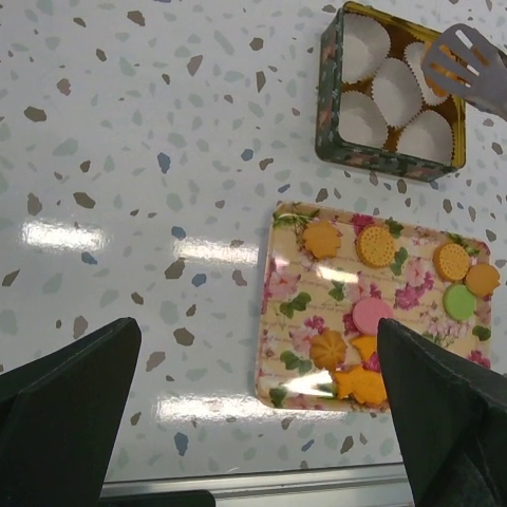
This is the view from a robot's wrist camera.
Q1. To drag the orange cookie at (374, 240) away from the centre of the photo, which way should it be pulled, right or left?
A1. right

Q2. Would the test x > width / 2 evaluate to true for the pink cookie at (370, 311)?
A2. yes

